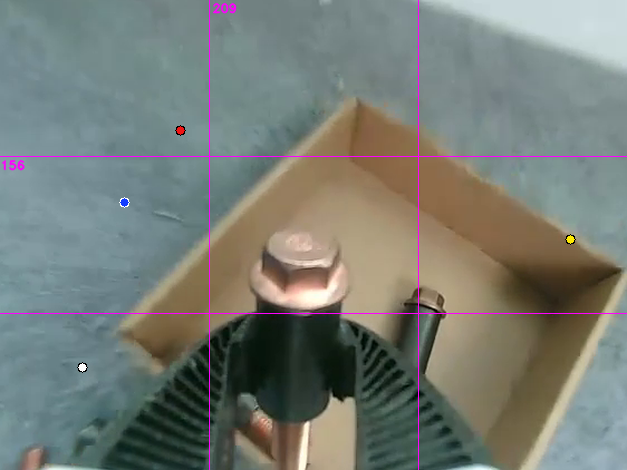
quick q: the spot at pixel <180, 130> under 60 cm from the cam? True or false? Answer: true
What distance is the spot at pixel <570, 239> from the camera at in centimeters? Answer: about 22.4 cm
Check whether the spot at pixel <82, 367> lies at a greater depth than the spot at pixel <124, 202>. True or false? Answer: false
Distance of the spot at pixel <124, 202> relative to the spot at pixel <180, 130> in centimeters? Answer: about 5.5 cm
